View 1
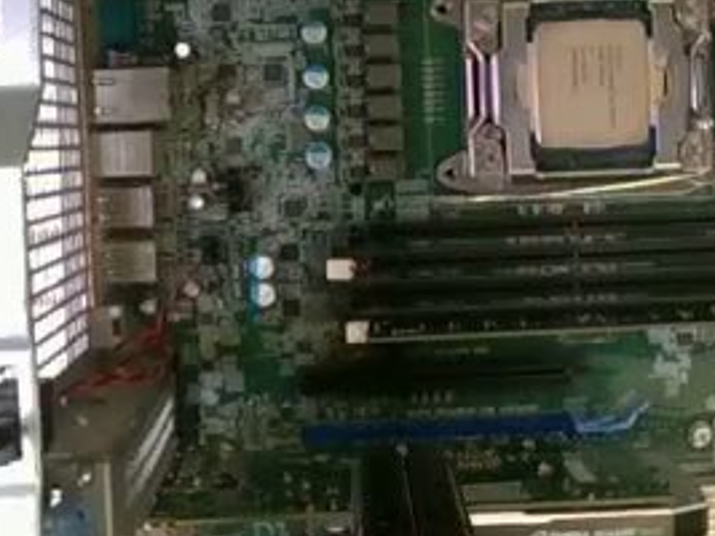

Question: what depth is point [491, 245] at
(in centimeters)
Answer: 35.7 centimetres.

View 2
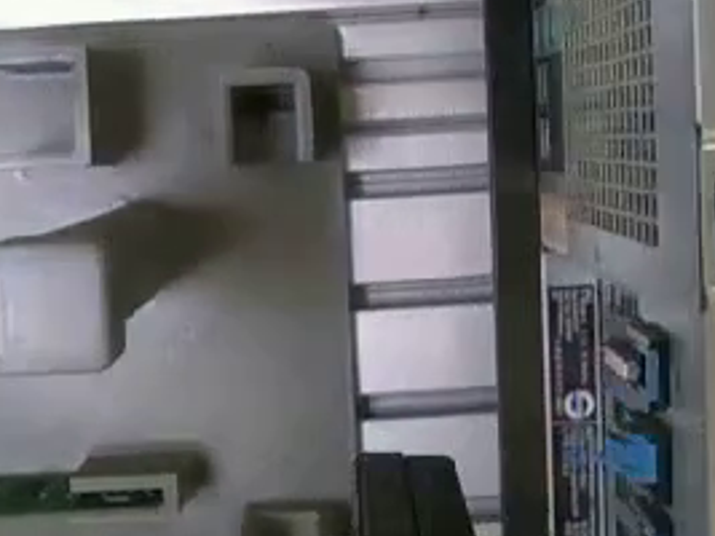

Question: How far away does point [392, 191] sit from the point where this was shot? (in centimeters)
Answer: 37.3 centimetres.

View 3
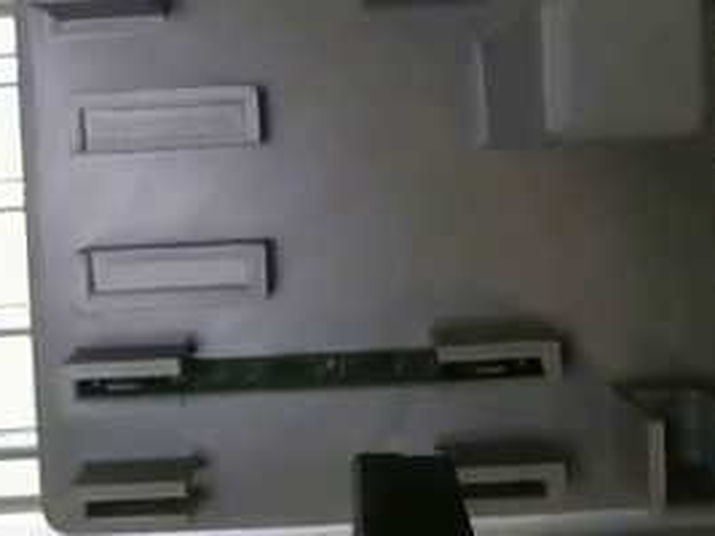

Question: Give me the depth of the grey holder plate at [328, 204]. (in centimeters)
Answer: 32.3 centimetres.

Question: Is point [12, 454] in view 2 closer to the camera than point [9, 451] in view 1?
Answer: No.

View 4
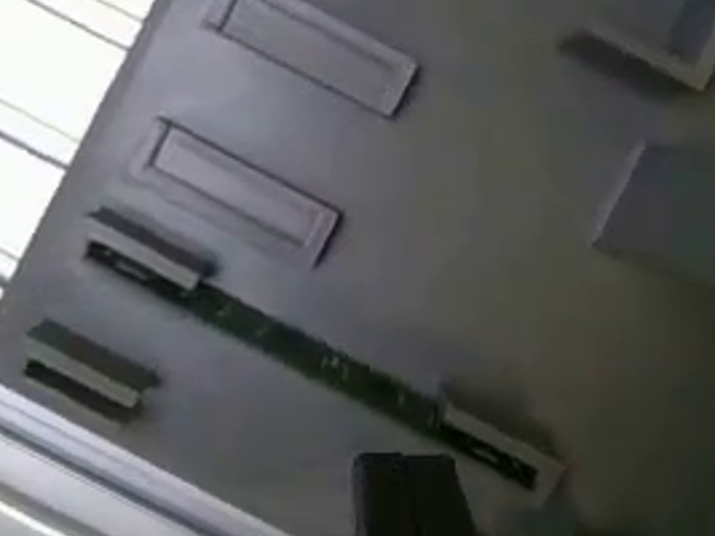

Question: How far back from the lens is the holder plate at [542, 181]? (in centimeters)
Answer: 30.2 centimetres.

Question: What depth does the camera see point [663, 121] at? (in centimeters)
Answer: 30.1 centimetres.

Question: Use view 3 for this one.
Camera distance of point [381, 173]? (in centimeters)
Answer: 32.3 centimetres.

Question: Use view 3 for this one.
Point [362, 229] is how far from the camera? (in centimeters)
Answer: 32.5 centimetres.

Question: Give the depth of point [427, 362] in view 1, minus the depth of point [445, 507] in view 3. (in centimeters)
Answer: 23.0 centimetres.

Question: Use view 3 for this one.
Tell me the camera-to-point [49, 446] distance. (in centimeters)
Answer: 33.2 centimetres.

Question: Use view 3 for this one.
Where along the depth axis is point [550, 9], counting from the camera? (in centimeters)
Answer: 18.7 centimetres.

